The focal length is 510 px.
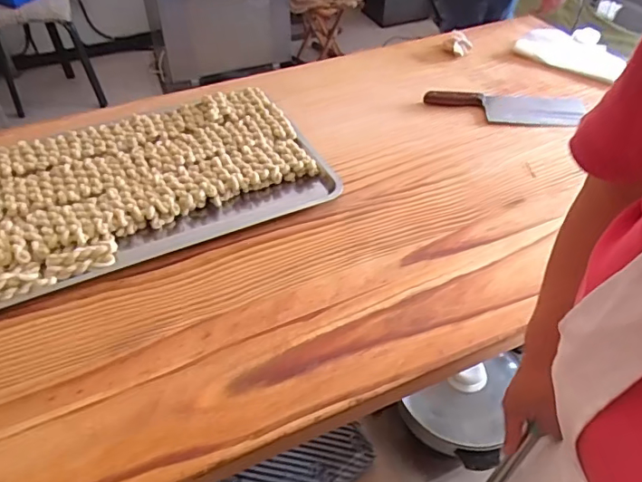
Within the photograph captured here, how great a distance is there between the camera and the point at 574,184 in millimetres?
874

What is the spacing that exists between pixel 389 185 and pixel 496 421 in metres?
0.570

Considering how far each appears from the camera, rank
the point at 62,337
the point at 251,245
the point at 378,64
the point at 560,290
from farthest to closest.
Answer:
1. the point at 378,64
2. the point at 251,245
3. the point at 62,337
4. the point at 560,290

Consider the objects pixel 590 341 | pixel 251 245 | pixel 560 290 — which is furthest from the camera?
pixel 251 245

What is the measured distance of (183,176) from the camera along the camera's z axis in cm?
84.3

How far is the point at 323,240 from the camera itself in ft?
2.588

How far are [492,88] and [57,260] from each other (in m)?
0.859

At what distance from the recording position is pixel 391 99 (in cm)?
108.2

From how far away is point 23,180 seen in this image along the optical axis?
80.9cm

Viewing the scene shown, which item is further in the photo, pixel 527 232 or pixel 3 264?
pixel 527 232

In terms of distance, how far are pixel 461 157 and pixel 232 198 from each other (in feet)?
1.366

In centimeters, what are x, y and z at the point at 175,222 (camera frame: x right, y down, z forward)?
(-23.2, -3.0, 81.0)

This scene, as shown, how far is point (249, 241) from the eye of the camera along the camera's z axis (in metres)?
0.784

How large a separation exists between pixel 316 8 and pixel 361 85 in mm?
1014

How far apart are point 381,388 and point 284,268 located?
0.230m

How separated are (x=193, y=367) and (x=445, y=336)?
1.061ft

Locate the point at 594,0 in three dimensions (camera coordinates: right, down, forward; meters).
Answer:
(0.931, -0.819, 1.772)

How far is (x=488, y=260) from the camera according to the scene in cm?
75.2

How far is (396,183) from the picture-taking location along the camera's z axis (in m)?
0.882

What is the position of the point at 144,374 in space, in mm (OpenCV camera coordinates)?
(-217, 164, 625)

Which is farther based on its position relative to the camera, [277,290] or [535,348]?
[277,290]

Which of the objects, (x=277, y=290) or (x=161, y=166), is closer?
(x=277, y=290)

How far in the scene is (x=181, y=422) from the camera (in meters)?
0.579
